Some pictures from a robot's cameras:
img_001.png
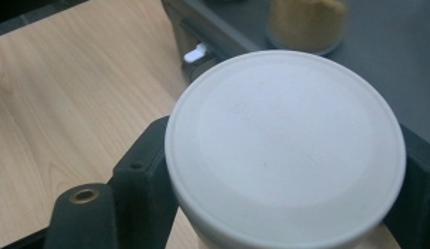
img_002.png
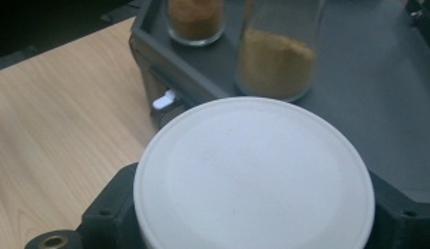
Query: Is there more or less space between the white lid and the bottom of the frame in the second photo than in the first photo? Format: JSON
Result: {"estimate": "less"}
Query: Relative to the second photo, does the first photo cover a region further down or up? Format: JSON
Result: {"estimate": "down"}
